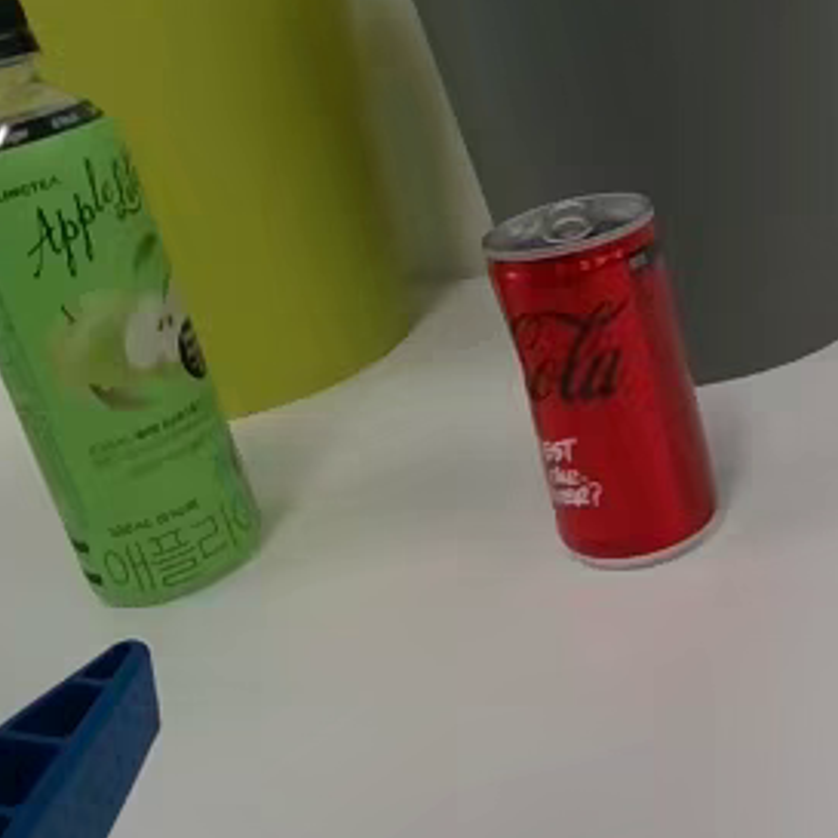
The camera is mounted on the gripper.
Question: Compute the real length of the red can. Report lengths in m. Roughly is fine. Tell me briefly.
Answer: It's 0.11 m long.

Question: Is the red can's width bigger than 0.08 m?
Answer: no

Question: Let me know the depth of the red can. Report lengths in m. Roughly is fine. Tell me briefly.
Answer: Depth: 0.34 m.

